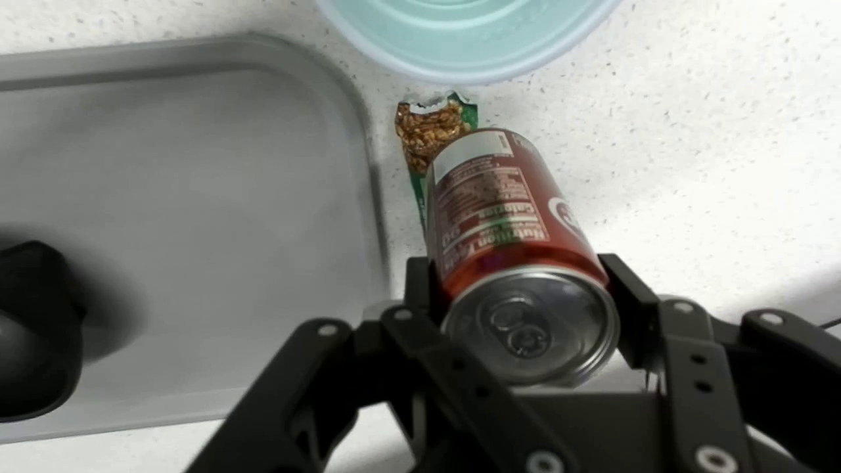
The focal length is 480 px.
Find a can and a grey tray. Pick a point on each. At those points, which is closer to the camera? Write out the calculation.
Can: pixel (533, 317), depth ≈ 14.3 cm
Grey tray: pixel (185, 175), depth ≈ 27.5 cm
Depths: 14.3 < 27.5
Answer: can
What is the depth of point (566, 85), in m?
0.265
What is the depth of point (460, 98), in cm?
25.2
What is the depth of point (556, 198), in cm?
16.3
